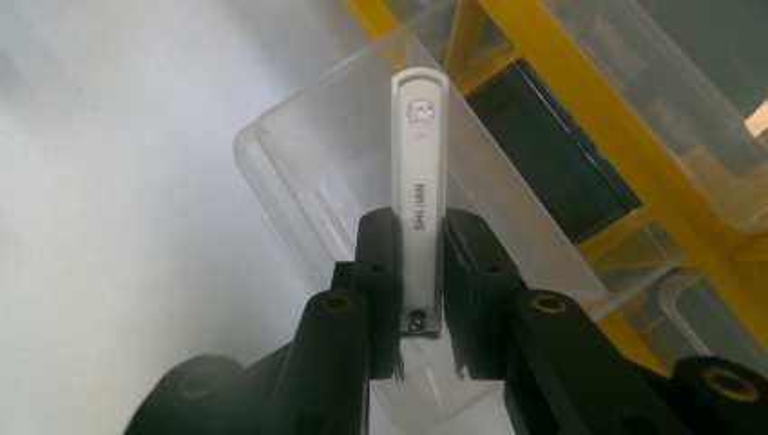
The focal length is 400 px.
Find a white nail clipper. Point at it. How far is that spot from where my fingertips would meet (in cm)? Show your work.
Where the fingertips would meet: pixel (414, 240), depth: about 11.2 cm
White nail clipper: pixel (419, 84), depth: about 8.5 cm
Ahead = object depth - fingertip depth = 8.5 - 11.2 = -2.7 cm
Right of the fingertips: about -0.1 cm
Down from the fingertips: about -3.5 cm
Total distance = sqrt(ahead^2 + right^2 + down^2) = sqrt((-2.7)^2 + (-0.1)^2 + (-3.5)^2) = 4.4 cm
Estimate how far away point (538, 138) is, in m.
0.231
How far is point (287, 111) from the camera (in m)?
0.140
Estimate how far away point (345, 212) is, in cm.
23.5
